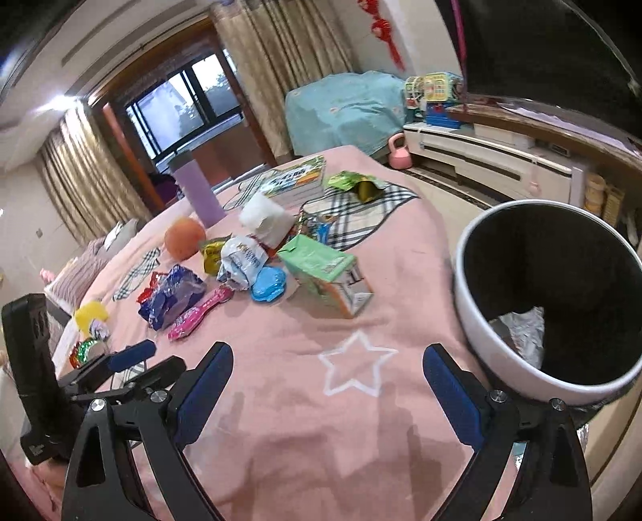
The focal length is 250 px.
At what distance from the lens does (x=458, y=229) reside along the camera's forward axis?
949 mm

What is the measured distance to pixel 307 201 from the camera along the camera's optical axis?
414 mm

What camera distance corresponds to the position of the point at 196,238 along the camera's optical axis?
1.464 feet

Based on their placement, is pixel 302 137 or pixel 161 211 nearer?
pixel 302 137

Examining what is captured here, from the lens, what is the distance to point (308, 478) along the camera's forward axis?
0.115 m

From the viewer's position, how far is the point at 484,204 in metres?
0.991

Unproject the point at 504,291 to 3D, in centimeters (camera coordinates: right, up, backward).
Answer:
(20.0, -1.8, -22.5)

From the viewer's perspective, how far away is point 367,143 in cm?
145.3

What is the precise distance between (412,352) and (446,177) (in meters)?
1.457

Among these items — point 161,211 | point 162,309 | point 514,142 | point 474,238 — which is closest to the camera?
point 474,238

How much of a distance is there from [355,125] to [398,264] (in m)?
1.491

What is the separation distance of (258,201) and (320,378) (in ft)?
0.780

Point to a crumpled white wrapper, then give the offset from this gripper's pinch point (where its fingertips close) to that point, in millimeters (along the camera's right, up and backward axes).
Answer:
(521,332), offset (219, -29, -80)

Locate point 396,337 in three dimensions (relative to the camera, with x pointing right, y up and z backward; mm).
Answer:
(51, -45, -171)

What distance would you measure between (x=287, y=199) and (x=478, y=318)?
1.212ft

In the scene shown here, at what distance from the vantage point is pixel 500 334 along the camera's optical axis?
0.734ft

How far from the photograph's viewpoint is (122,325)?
359mm

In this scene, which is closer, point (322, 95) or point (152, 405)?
point (152, 405)
